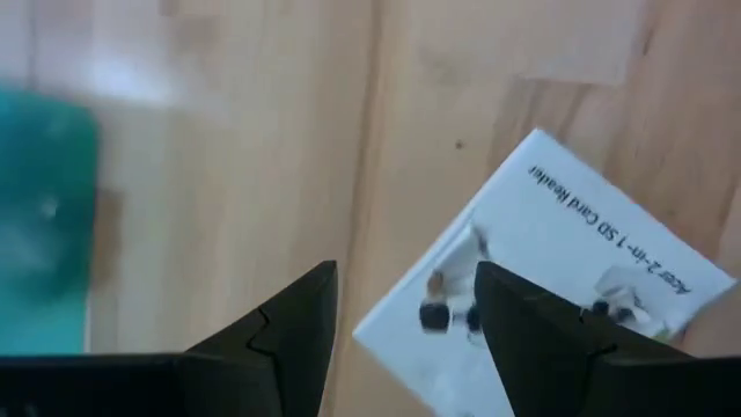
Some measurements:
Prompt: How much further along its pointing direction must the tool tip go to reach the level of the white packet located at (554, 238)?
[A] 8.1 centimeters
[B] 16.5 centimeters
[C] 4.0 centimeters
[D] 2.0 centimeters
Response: C

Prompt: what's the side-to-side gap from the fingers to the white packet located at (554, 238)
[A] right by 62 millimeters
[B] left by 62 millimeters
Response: A

